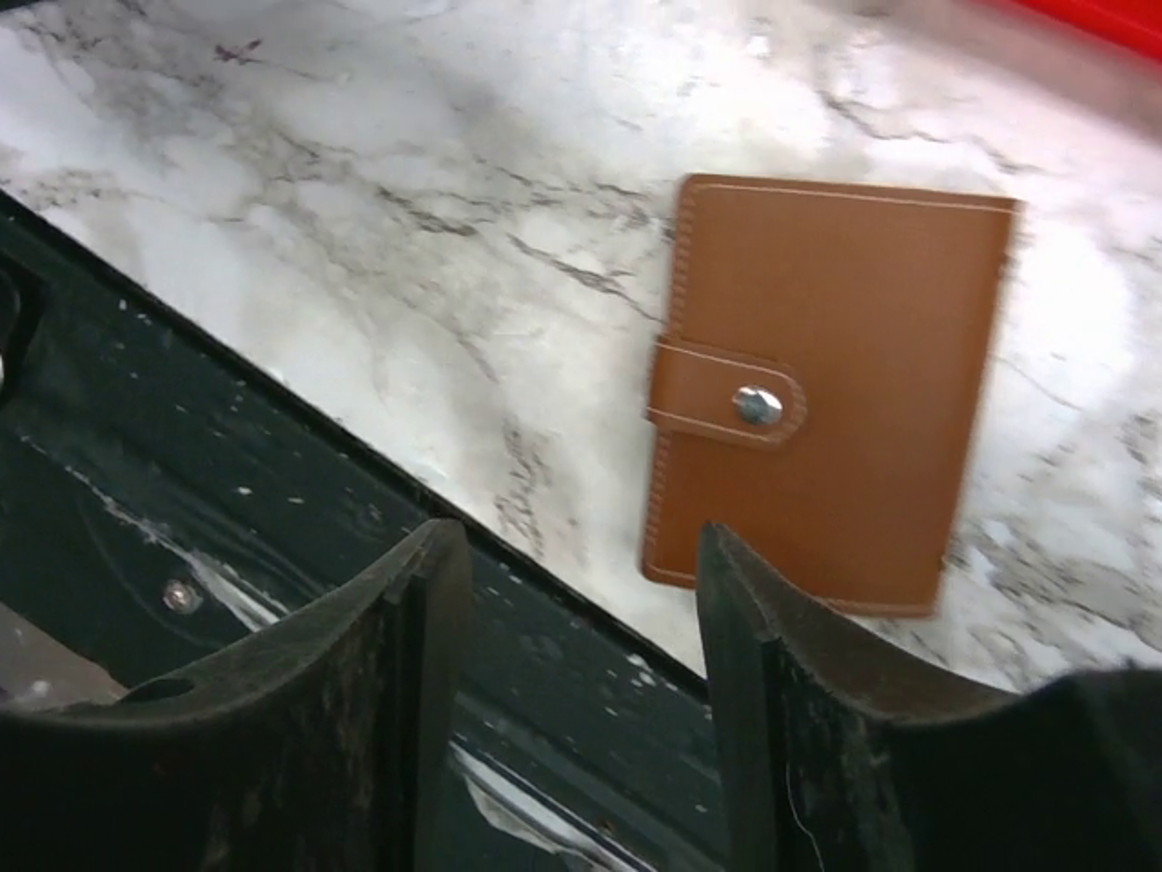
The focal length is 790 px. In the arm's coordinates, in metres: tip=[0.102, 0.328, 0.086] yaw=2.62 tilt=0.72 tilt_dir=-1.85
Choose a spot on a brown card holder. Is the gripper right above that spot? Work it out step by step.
Brown card holder: at (825, 340)
Spot straight below the gripper: (645, 461)
Gap right in the image ≈ 0.047 m
Gap up in the image ≈ 0.035 m
Image right, in the arm's axes = (cos(yaw), sin(yaw)) = (cos(2.62), sin(2.62)) = (-0.867, 0.498)
Image up, in the arm's axes = (-sin(yaw), cos(yaw)) = (-0.498, -0.867)
Move = gap right · image right + gap up · image up = 0.047 · (-0.867, 0.498) + 0.035 · (-0.498, -0.867) = (-0.058, -0.007) m
Target = tip + move = (0.102, 0.328) + (-0.058, -0.007) = (0.044, 0.321) m
Length of the move = √((-0.058)² + (-0.007)²) = 0.058 m
Lined up (within 0.02 m)? 0.058 ≥ 0.02, so no
